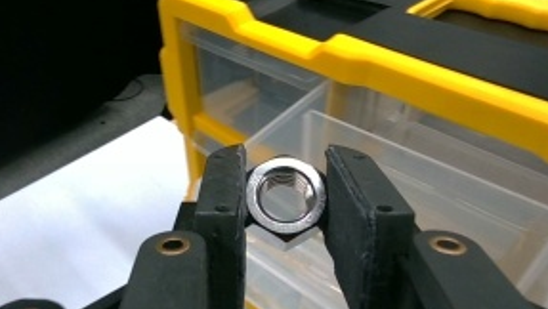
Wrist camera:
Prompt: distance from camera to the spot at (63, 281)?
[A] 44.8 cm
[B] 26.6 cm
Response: [A]

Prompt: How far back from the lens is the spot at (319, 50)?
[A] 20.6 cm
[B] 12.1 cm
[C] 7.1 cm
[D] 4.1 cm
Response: [A]

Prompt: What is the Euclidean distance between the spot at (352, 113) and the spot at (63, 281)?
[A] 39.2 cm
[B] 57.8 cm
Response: [A]

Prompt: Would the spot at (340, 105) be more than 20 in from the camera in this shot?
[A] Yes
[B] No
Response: [B]

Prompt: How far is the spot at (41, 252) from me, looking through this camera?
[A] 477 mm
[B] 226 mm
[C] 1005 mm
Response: [A]

